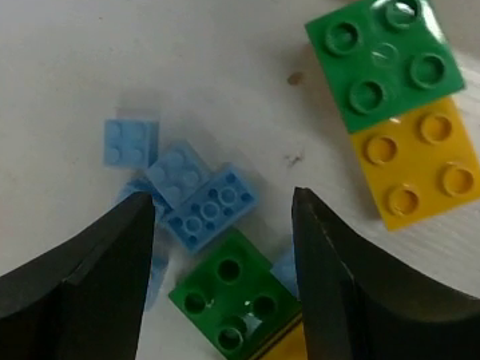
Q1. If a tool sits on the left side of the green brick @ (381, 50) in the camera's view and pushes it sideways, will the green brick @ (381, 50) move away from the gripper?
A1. Yes

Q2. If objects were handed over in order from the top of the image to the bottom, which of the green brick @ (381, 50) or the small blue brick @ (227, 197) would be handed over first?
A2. The green brick

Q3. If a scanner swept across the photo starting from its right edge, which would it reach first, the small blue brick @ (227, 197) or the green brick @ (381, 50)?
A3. The green brick

